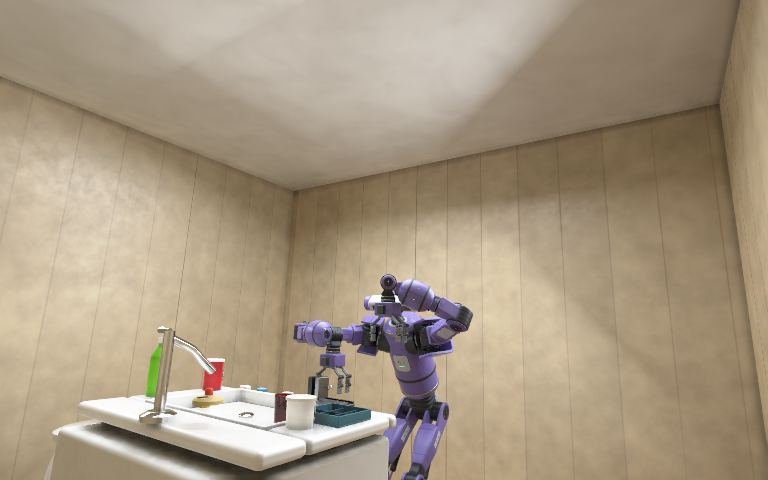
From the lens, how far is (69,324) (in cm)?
266.1

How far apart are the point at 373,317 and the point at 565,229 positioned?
57.16 inches

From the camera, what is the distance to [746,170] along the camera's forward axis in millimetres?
1946

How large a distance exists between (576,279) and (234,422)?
88.10 inches

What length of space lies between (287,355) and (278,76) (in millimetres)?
2612

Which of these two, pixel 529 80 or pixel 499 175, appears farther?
pixel 499 175

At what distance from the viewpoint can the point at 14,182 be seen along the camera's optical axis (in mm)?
2492

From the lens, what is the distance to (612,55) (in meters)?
2.104

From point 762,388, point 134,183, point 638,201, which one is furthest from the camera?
point 134,183

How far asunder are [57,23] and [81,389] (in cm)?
212.1

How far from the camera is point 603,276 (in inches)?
104.65

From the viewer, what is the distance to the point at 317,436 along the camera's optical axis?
1237 mm

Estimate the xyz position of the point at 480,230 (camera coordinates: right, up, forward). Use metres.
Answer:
(0.724, 0.071, 3.173)

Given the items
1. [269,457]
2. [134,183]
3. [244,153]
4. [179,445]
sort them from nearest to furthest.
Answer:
[269,457]
[179,445]
[134,183]
[244,153]

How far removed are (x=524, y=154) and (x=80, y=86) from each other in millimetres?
2928

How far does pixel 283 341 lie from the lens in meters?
4.076

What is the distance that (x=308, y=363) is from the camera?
3.851m

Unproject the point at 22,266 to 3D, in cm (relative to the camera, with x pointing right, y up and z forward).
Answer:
(-212.7, -15.6, 249.0)

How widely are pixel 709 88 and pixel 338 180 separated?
282.0 cm

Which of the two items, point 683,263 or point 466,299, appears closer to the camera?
point 683,263

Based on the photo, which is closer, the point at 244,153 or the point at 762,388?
the point at 762,388

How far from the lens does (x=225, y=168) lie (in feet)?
12.231

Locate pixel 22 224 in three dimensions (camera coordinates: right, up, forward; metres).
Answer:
(-2.142, 0.092, 2.507)
